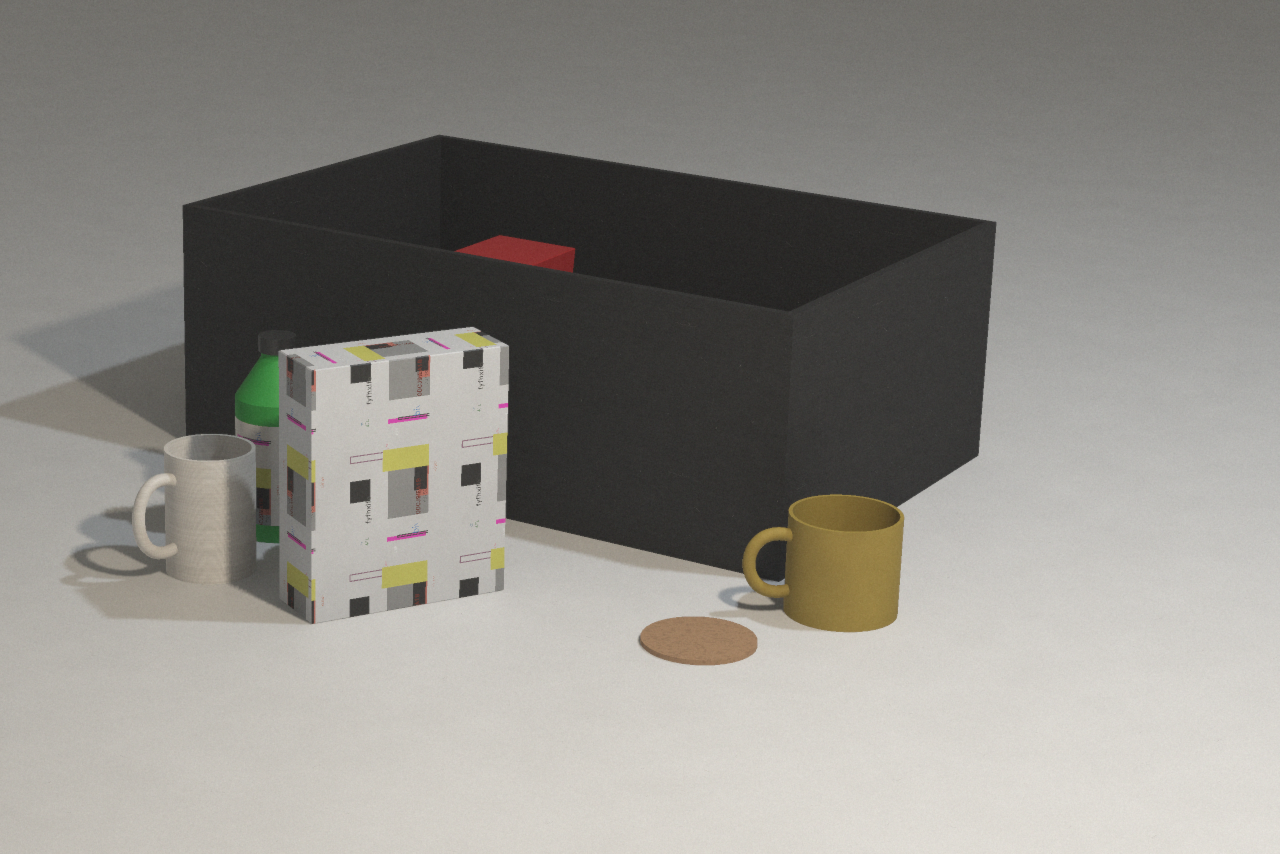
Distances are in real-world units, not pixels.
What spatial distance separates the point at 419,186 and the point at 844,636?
0.83 metres

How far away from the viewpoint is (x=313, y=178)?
2.54 meters

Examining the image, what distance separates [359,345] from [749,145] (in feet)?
6.00

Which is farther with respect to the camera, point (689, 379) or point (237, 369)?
point (237, 369)

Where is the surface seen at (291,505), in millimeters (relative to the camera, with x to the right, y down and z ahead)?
(-263, 59, 2059)

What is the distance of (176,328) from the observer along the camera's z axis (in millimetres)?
2821

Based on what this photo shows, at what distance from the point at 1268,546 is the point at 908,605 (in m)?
0.36

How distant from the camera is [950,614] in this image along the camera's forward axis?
2.12m

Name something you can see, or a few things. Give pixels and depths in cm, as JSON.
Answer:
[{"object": "mug", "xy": [204, 509], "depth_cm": 210.8}, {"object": "coaster", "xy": [699, 640], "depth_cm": 204.2}]

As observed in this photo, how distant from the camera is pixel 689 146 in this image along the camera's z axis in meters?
3.80

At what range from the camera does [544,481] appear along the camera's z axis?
7.443 ft

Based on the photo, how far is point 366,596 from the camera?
6.801 feet

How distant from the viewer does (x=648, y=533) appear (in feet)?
7.31

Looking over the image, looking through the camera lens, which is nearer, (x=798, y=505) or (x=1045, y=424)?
(x=798, y=505)

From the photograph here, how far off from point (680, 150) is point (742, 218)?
1224 millimetres

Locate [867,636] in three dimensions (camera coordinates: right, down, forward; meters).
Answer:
(0.173, 0.159, 2.072)

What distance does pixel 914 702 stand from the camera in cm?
195.4
